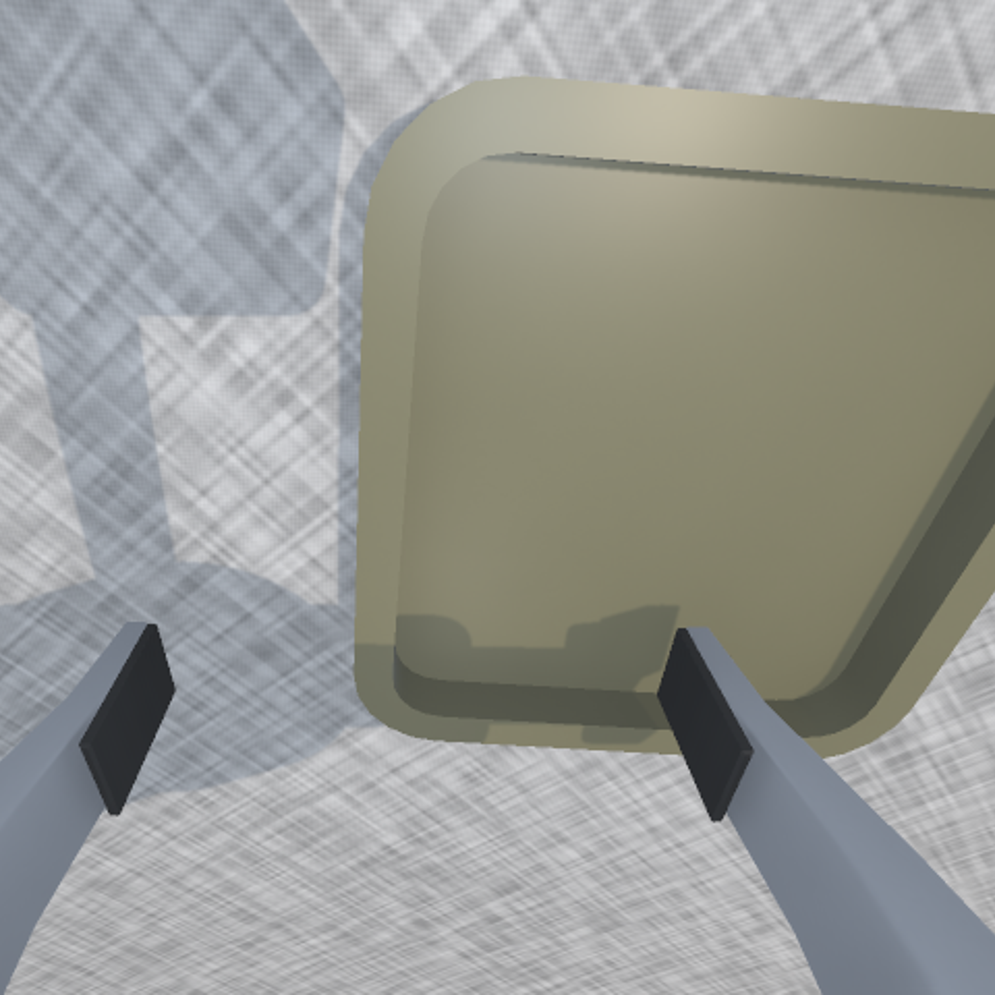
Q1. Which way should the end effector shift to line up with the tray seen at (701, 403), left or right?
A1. Confirmed: right.

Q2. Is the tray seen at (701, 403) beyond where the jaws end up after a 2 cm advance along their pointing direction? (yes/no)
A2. no

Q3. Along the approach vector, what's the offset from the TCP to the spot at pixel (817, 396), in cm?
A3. Approximately 0.7 cm.

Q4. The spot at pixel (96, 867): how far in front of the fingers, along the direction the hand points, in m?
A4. Approx. 0.010 m.

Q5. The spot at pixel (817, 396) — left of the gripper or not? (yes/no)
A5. no

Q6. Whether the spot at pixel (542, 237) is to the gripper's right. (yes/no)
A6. yes

